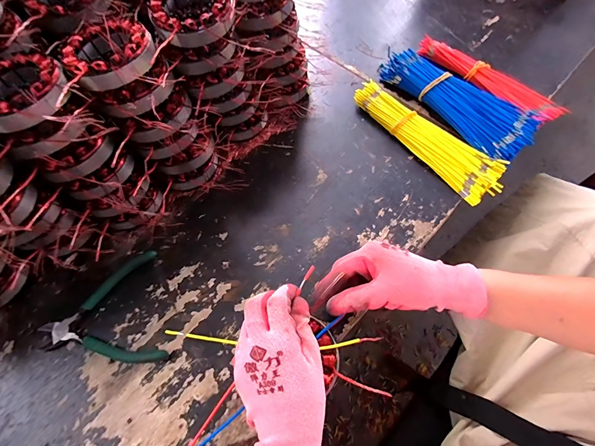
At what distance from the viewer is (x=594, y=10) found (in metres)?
0.595

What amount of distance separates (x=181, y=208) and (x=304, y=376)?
0.286 meters

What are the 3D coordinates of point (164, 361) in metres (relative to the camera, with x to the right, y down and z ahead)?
(-0.146, 0.151, 0.341)

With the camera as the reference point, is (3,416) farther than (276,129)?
No

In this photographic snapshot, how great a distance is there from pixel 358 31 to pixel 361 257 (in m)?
0.480

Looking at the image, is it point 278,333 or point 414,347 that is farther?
point 414,347

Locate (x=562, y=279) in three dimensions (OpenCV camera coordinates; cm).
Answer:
(25.6, 5.5, 30.0)

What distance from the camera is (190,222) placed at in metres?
0.423

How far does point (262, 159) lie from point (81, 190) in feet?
0.755

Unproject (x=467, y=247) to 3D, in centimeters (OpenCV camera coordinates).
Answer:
(30.3, 4.4, 55.6)

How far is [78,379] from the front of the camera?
1.106 ft

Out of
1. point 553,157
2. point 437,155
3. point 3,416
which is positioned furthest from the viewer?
point 553,157

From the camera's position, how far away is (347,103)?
508 mm

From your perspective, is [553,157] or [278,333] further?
[553,157]

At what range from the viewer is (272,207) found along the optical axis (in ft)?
1.401

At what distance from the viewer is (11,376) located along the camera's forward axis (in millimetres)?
342

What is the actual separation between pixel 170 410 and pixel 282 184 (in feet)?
0.974

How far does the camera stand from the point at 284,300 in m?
0.281

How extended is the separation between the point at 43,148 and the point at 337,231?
0.325m

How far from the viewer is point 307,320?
0.298 m

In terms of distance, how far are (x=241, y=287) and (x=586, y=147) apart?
4.371 feet

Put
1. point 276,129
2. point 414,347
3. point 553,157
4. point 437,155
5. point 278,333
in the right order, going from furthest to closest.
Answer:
point 553,157, point 414,347, point 276,129, point 437,155, point 278,333

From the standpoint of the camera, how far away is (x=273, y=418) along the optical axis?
0.249 meters
